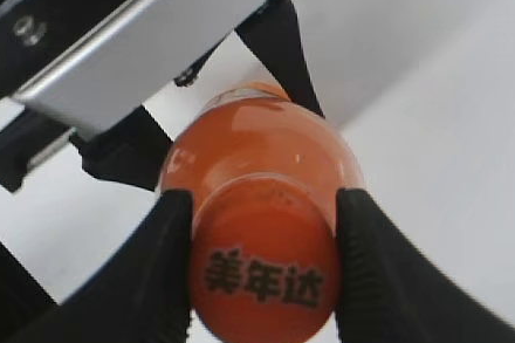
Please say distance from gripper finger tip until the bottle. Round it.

2 centimeters

